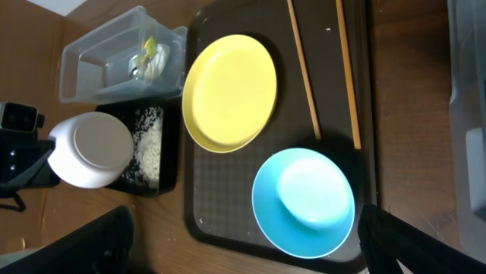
### Given a maximum fingertip travel of 80 cm, is the yellow plate @ (230,87) out of reach of the gripper?
No

### Given the location of the black tray @ (220,221), what camera-frame translation (left/right, up/down, forward/back) would bring the yellow plate @ (230,87) to it?
1.5 cm to the left / 21.3 cm down / 0.9 cm back

